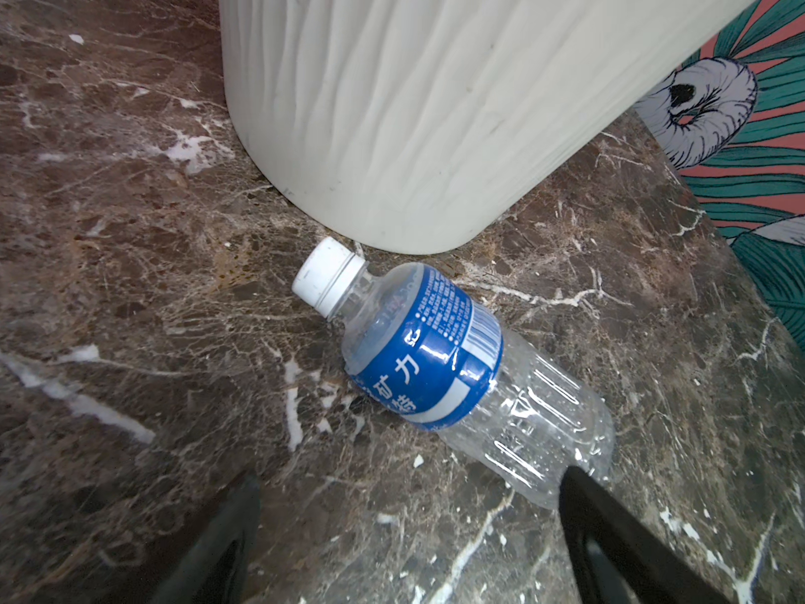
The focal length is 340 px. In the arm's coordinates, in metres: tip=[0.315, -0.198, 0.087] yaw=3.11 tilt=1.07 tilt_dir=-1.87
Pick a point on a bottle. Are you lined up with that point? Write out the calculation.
Bottle: pixel (432, 357)
Going straight down, the gripper lands at: (331, 497)
Offset right in the picture: about 0.020 m
Offset up in the picture: about 0.044 m
Picture right, in the arm's axes = (cos(yaw), sin(yaw)) = (cos(3.11), sin(3.11)) = (-1.000, 0.032)
Picture up, in the arm's axes = (-sin(yaw), cos(yaw)) = (-0.032, -1.000)
Move = offset right * picture right + offset up * picture up = 0.020 * (-1.000, 0.032) + 0.044 * (-0.032, -1.000) = (-0.021, -0.043) m
Goal = tip + move = (0.315, -0.198) + (-0.021, -0.043) = (0.294, -0.241) m
Length of the move = sqrt((-0.021)^2 + (-0.043)^2) = 0.048 m
Lined up (within 0.02 m)? 0.048 >= 0.02, so no
